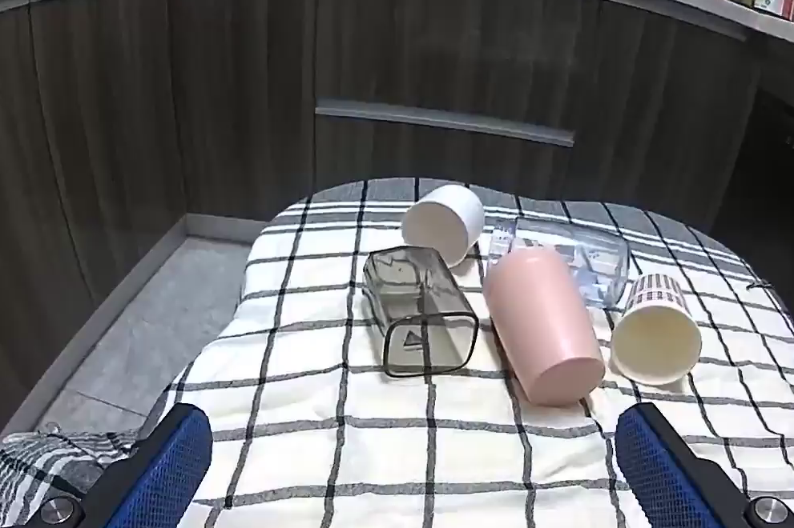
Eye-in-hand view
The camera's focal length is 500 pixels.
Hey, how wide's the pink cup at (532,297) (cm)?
6.5
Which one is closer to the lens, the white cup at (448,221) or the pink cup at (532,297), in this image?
pink cup
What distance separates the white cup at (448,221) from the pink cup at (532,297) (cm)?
12.6
